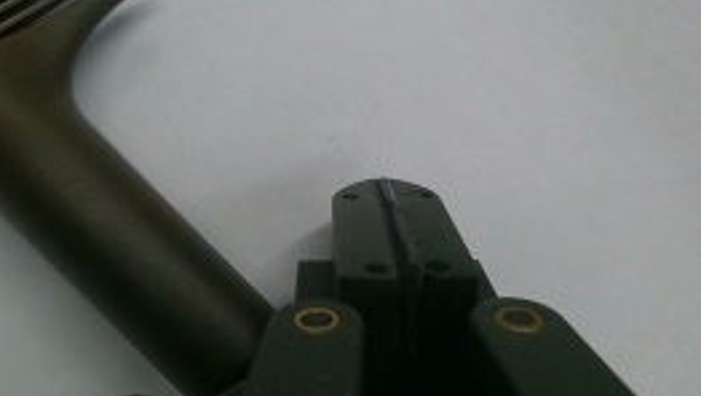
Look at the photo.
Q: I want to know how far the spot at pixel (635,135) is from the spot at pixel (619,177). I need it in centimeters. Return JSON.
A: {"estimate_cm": 1.4}
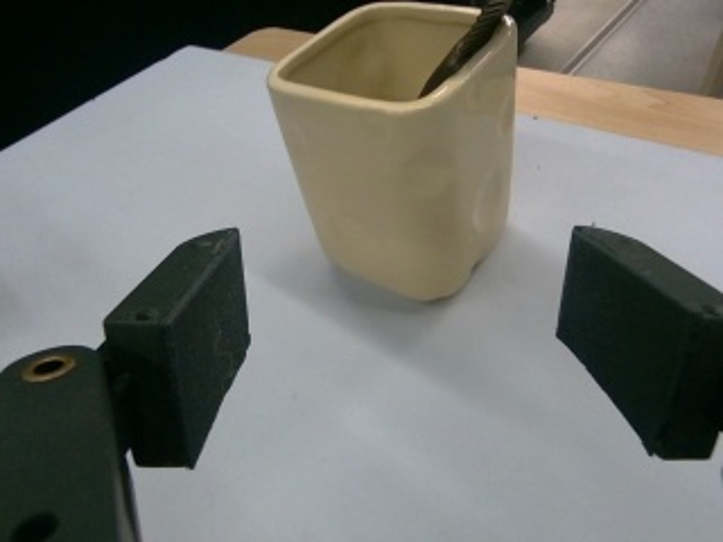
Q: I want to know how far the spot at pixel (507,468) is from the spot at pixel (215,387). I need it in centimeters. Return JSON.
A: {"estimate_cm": 14.0}
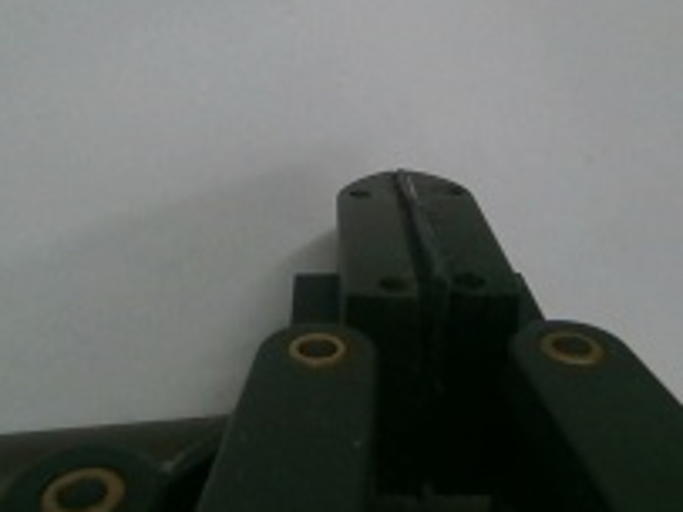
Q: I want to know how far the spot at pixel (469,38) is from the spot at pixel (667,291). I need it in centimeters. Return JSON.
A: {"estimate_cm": 5.7}
